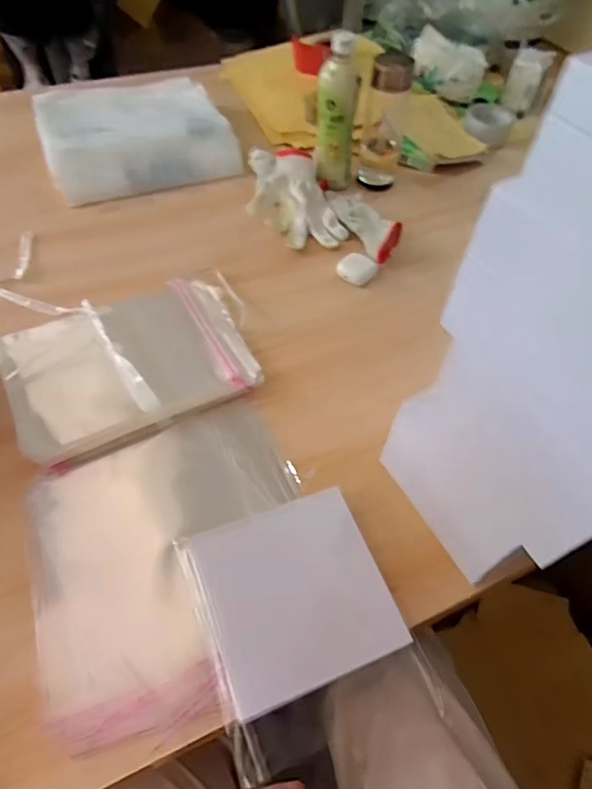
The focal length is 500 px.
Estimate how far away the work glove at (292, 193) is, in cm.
79.1
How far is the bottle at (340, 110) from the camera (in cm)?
77.5
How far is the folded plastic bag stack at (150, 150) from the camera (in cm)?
87.8
